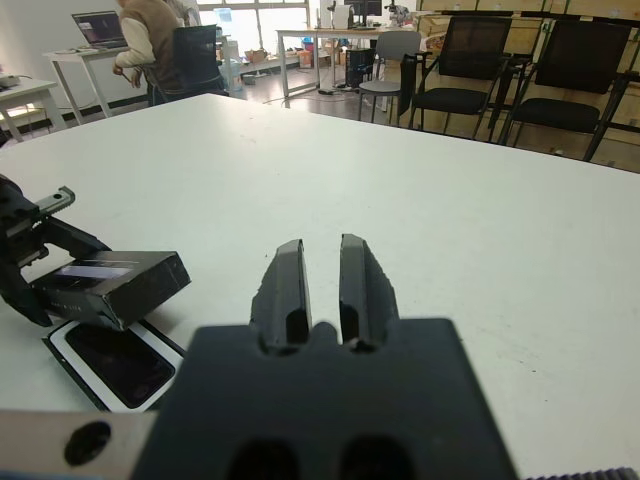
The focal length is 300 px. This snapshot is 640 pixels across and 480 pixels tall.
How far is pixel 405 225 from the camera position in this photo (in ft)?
1.082

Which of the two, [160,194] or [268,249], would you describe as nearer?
[268,249]

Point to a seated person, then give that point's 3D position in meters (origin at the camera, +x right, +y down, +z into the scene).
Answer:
(148, 40), at (-1.026, -1.217, 1.643)

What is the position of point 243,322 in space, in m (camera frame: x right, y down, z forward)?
(-0.066, 0.050, 0.226)

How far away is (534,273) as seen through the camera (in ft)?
0.878

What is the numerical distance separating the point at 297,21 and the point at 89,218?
473.4cm

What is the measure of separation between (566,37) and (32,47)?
4.069 m

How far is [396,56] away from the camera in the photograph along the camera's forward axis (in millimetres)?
2237

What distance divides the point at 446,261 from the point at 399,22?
139.07 inches

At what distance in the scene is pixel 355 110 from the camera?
2.985 metres

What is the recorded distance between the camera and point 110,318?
0.177 metres

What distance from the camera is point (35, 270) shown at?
274mm

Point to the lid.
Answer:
(112, 286)

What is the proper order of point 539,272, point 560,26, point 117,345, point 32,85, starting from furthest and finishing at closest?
point 560,26
point 32,85
point 539,272
point 117,345

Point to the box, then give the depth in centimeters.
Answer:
[65,349], 18.3 centimeters

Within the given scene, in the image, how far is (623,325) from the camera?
221 millimetres

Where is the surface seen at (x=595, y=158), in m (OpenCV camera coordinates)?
(1.807, -0.668, 1.989)

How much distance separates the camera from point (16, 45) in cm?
231.3

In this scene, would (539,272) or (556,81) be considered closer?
(539,272)

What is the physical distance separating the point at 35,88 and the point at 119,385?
1428mm
